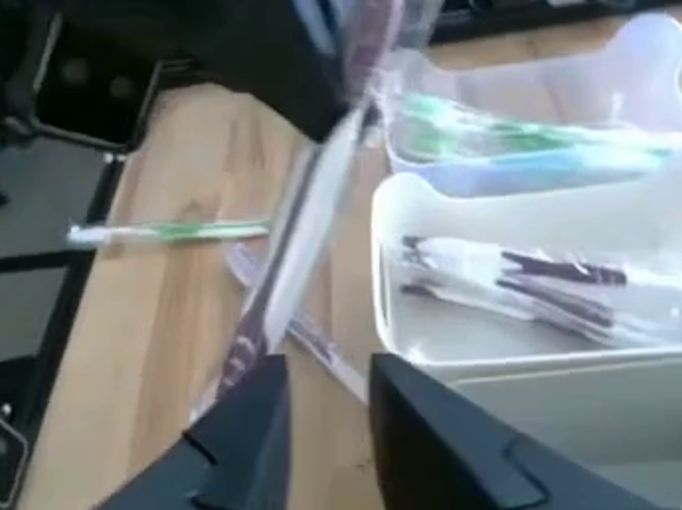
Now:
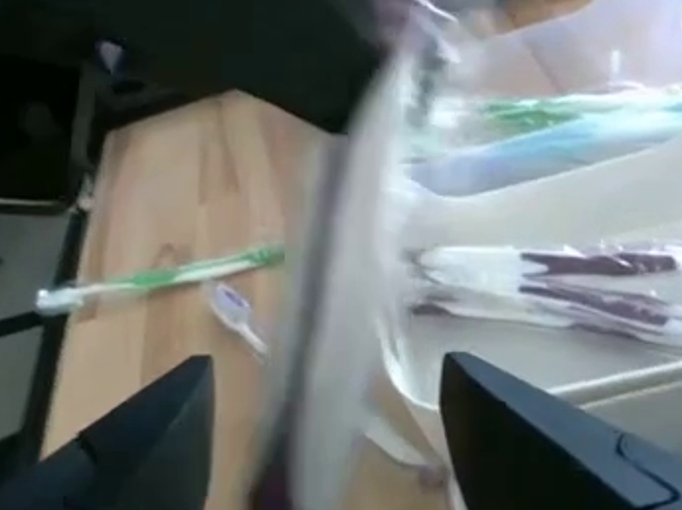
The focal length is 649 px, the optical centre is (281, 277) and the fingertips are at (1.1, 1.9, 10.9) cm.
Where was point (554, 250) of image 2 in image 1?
[530, 253]
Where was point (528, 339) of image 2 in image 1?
[497, 326]
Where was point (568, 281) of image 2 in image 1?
[537, 281]
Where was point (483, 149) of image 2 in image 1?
[485, 160]
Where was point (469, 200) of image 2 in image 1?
[467, 202]
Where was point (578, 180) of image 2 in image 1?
[560, 199]
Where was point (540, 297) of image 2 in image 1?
[512, 291]
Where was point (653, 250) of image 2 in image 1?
[610, 264]
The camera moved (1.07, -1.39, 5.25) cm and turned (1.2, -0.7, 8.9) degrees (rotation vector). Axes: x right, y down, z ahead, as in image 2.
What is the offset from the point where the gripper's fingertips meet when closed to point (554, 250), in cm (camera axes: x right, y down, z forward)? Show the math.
In image 1: (530, 253)
Lens distortion: small
Corrected for the turn = (530, 253) rotated by (-1.2, 0.7, -8.9) degrees = (533, 227)
Shift in y = 227 - 250 = -23 px
Pixels from centre = 227 - 277 = -50 px
Depth = (focal length · move down - pixels from centre · move ahead) / shift = (649 · (-1.39) - (-50) · 5.25) / (-23) = (-902.11 - (-262.5)) / (-23) = -639.61 / (-23) = 27.8 cm
Right of the camera = (x - centre x) · depth / focal length = (554 - 281) · 27.8 / 649 = 11.7 cm
Down from the camera = (y - centre y) · depth / focal length = (250 - 277) · 27.8 / 649 = -1.2 cm
From the fingertips = (right, down, depth) - fingertips = (11.7, -1.2, 27.8) - (1.1, 1.9, 10.9) = (10.6, -3.1, 16.9) cm
If I closed now, would that point be between the fingertips? no
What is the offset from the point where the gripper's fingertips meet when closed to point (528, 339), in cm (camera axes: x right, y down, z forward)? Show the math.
In image 1: (497, 326)
Lens distortion: small
Corrected for the turn = (497, 326) rotated by (-1.2, 0.7, -8.9) degrees = (512, 305)
Shift in y = 305 - 339 = -34 px
Pixels from centre = 305 - 277 = 28 px
Depth = (focal length · move down - pixels from centre · move ahead) / shift = (649 · (-1.39) - 28 · 5.25) / (-34) = (-902.11 - 147) / (-34) = -1049.11 / (-34) = 30.9 cm
Right of the camera = (x - centre x) · depth / focal length = (528 - 281) · 30.9 / 649 = 11.8 cm
Down from the camera = (y - centre y) · depth / focal length = (339 - 277) · 30.9 / 649 = 3.0 cm
From the fingertips = (right, down, depth) - fingertips = (11.8, 3.0, 30.9) - (1.1, 1.9, 10.9) = (10.7, 1.1, 20.0) cm
If I closed now, would that point be between the fingertips? no
